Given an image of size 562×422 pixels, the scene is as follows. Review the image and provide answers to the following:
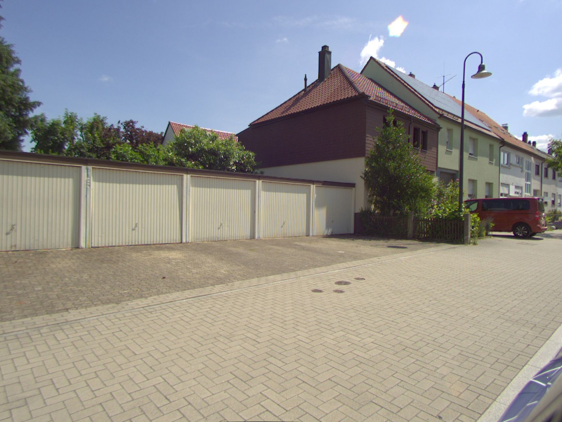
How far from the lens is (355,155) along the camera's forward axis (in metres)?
17.2

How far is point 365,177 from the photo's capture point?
15995 millimetres

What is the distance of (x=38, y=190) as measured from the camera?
334 inches

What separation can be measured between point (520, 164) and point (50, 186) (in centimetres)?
3700

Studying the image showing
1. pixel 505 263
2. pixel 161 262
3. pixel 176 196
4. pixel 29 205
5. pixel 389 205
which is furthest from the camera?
pixel 389 205

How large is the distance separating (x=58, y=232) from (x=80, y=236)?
1.74 feet

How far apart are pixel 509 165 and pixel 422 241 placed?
895 inches

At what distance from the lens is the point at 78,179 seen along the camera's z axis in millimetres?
9077

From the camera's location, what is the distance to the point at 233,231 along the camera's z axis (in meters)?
12.5

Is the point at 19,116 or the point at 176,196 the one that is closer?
the point at 176,196

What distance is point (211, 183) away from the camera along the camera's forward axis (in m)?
11.9

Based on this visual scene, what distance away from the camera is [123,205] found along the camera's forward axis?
32.4 feet

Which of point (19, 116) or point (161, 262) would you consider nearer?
point (161, 262)

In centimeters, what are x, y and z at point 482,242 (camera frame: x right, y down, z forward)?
(764, 114, 1376)

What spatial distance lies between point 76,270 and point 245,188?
7096mm

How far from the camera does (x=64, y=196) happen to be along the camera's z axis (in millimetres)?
8871

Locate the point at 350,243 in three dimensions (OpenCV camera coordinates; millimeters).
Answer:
(2397, 1091, 12387)

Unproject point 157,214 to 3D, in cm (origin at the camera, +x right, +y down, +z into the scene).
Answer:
(-381, 11, 1055)

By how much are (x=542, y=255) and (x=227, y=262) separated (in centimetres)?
937

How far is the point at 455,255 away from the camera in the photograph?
395 inches

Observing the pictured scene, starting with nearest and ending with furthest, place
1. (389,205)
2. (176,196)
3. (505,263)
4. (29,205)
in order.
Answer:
(29,205)
(505,263)
(176,196)
(389,205)

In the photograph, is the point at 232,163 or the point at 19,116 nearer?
the point at 19,116

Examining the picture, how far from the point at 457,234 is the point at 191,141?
42.3 ft
